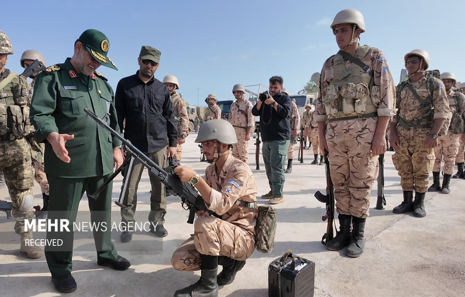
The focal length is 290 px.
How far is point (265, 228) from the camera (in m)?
2.314
